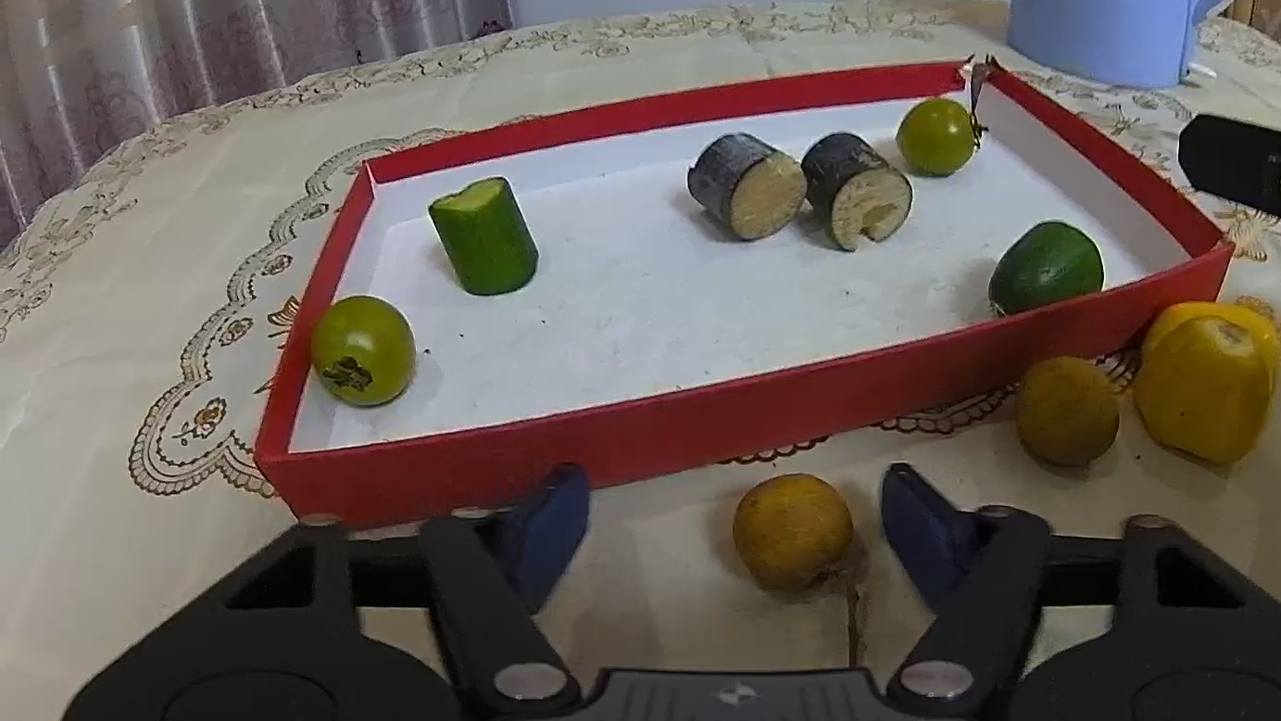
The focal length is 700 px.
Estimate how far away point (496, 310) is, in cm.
24.0
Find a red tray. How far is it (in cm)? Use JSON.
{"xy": [742, 427], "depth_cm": 17.5}
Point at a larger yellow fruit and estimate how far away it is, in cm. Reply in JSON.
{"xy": [1205, 385], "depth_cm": 16.1}
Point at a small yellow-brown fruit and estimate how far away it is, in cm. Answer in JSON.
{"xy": [793, 531], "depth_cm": 14.6}
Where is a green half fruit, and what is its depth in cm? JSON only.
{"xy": [1048, 267], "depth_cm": 20.6}
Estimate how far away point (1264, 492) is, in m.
0.158
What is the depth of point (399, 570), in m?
0.083
